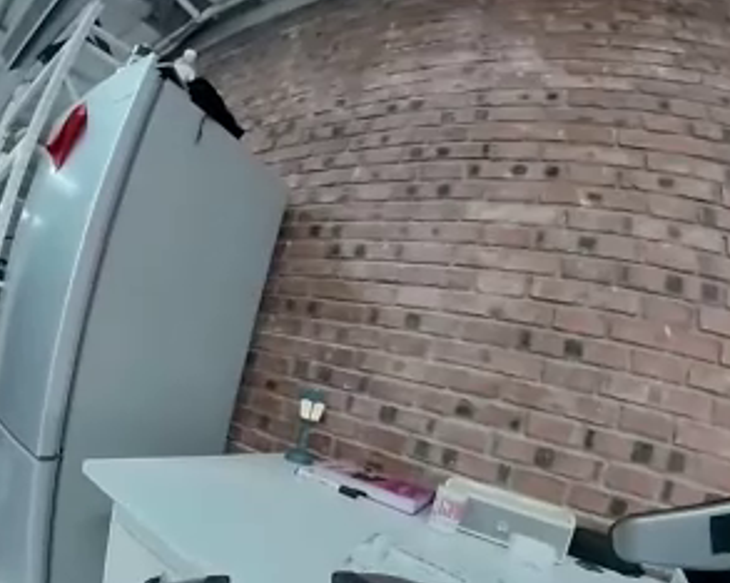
Query: Is pixel column 307, row 424 at less than 2000 millimetres from the camera?
Result: yes
Query: Could you tell me how far apart pixel column 307, row 424 and pixel column 100, row 113 really are?
Result: 857 millimetres
Query: Pixel column 596, row 504 is how far from the camera?
Result: 643 millimetres
Query: Which object lies further away from the lens, pixel column 347, row 402 or pixel column 120, row 551?
Result: pixel column 347, row 402
Query: Distance of pixel column 100, row 113 from the lens?
Result: 697 millimetres
Query: what's the real distance pixel column 504, row 360 to pixel column 120, row 551
Result: 824 millimetres
